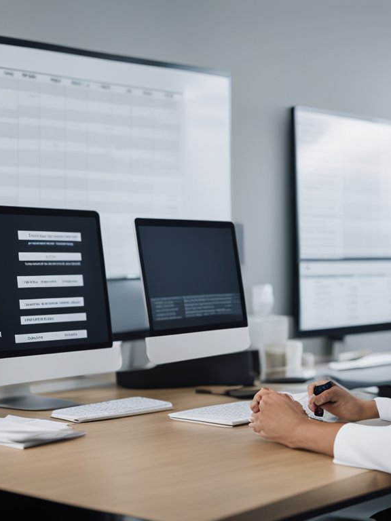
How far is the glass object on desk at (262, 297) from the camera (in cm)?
272.7
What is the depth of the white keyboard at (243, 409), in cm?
178.0
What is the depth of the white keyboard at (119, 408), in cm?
184.9
